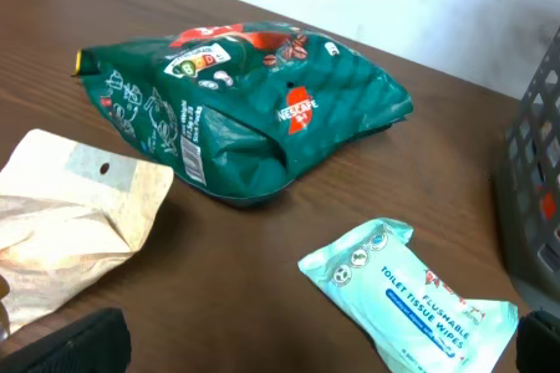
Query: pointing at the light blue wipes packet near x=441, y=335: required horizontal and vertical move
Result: Right: 2.6in, down: 3.8in
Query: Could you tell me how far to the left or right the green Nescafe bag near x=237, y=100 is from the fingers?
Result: Left: 2.3in
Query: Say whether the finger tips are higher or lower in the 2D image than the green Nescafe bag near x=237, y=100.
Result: Lower
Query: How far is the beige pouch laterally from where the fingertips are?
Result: Left: 5.5in
